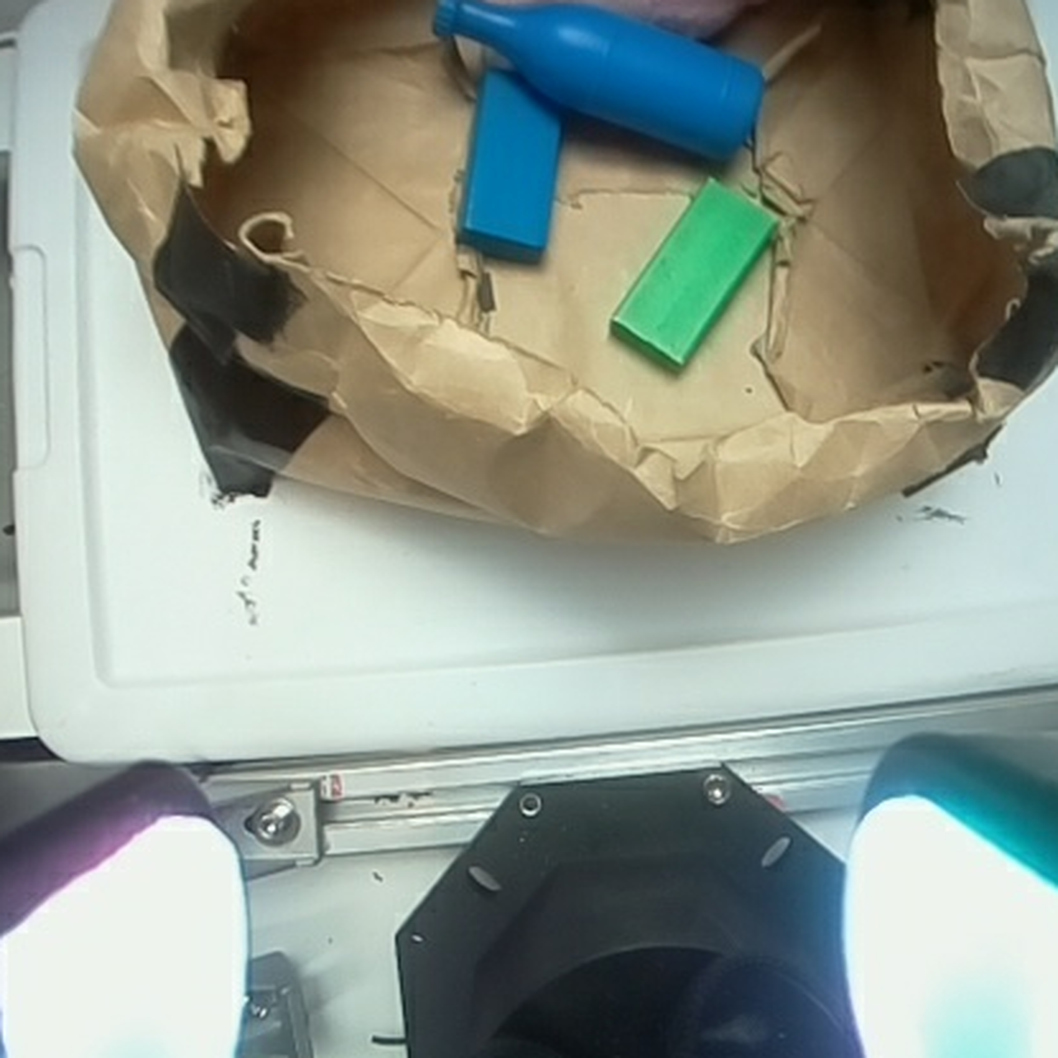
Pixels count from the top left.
To pick up the green block at <699, 274>, how wide is it across?
3.0cm
How far from the camera would you say the white lid at <585, 595> is?
28.3cm
Determine the distance from the green block at <699, 274> to the white lid at <585, 595>.
11.7cm
Is it the green block at <699, 274> or the paper bowl at <511, 416> that's farther from the camera?
the green block
